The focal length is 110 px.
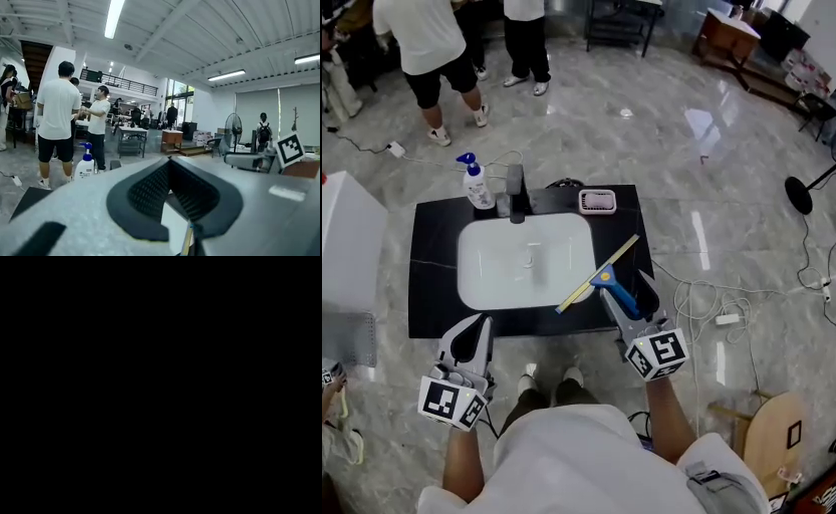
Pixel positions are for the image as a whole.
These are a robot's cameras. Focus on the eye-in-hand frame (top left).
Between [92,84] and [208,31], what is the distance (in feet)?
24.637

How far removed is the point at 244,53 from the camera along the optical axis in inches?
72.40

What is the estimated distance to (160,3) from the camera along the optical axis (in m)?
1.055

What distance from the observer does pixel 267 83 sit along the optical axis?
2743 mm

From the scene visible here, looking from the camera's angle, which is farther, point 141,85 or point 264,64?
point 141,85

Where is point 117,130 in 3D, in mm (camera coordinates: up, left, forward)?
(-123, 1714, 4394)

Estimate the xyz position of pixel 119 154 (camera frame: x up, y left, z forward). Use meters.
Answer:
(-0.715, 1.036, 2.893)

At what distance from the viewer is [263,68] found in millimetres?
2251

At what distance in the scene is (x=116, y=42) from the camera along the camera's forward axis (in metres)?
2.249

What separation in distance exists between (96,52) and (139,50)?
1.243 metres

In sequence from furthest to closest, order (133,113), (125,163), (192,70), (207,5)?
1. (133,113)
2. (192,70)
3. (125,163)
4. (207,5)

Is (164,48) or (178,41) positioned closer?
(178,41)

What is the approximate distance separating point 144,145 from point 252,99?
4.283 m

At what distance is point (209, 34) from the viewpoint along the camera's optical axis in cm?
156.8

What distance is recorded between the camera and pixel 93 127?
1.824m

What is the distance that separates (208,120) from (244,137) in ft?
5.556

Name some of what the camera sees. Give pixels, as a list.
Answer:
- squeegee (187, 242)

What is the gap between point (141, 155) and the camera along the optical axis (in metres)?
3.268
